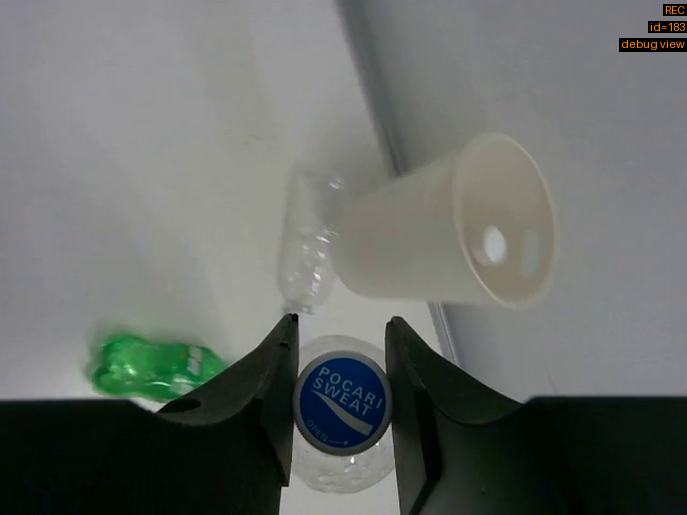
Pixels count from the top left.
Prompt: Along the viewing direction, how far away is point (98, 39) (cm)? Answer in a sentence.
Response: As far as I can tell, point (98, 39) is 44 cm from the camera.

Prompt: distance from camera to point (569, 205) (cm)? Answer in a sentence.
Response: Measured from the camera, point (569, 205) is 58 cm away.

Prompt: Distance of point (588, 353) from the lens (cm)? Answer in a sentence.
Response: Along the camera's viewing axis, point (588, 353) is 61 cm out.

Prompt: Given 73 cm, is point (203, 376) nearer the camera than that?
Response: Yep.

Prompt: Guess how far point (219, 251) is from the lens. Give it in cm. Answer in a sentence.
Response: Point (219, 251) lies at roughly 51 cm from the camera.

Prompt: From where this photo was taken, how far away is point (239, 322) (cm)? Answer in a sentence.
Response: Along the camera's viewing axis, point (239, 322) is 52 cm out.

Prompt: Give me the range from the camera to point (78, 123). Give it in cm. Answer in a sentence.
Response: From the lens, point (78, 123) is about 42 cm away.

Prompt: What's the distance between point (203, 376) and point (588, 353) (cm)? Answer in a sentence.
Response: The segment joining point (203, 376) and point (588, 353) has a length of 53 cm.

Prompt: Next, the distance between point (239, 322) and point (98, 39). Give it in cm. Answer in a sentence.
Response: The distance from point (239, 322) to point (98, 39) is 34 cm.

